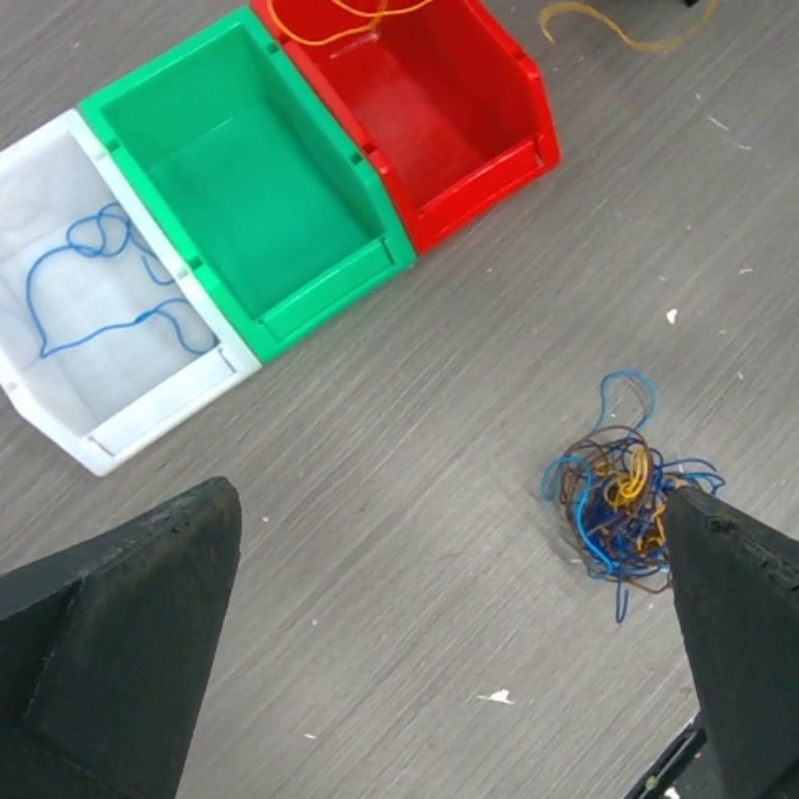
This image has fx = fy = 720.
Input: Relative to the red bin located at (428, 87), is the gripper on the left side? (Y/N)
Output: N
Input: If the white bin located at (105, 392) were picked up and set down at the red bin located at (428, 87), which way would it have moved across the image: left or right?
Output: right
Input: vertically in the picture, does the red bin located at (428, 87) go down or up to reach the white bin located at (105, 392)?
Output: down
Input: Would a 30 in forward shift leave the gripper's fingertips beyond the red bin located at (428, 87)? (Y/N)
Output: Y
